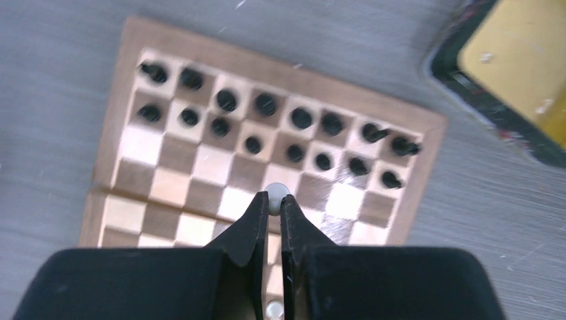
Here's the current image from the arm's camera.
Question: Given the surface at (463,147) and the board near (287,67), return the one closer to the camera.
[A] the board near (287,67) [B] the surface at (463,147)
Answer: A

